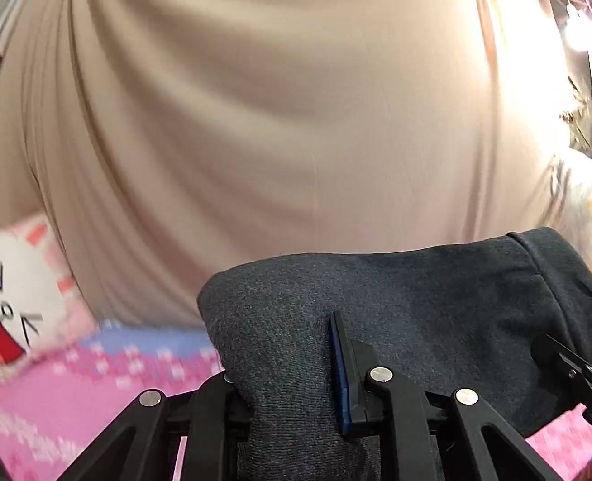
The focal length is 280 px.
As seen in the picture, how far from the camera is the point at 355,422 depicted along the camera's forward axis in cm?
6.3

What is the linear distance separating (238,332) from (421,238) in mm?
586

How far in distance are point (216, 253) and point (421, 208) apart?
441mm

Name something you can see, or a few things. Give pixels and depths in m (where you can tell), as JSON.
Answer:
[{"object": "folded dark grey pants", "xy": [422, 311]}, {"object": "beige curtain", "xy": [286, 129], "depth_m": 0.464}, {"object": "white cartoon-face pillow", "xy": [19, 297]}]

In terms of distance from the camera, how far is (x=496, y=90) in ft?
1.565

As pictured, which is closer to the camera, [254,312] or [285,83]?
[254,312]

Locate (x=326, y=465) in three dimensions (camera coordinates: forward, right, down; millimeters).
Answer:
(59, 7, 62)

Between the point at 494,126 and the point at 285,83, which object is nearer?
the point at 285,83

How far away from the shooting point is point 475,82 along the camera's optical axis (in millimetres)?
468

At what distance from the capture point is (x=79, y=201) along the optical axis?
48.9cm

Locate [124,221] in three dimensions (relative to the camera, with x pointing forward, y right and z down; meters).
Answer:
(0.511, -0.361, -0.043)

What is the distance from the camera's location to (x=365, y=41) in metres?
0.418

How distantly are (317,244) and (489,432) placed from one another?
50.7 cm

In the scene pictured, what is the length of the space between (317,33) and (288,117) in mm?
172

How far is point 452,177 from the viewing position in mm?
552

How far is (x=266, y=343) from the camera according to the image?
93 millimetres

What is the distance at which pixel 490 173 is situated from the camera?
557 millimetres

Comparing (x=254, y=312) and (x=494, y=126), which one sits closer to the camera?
(x=254, y=312)
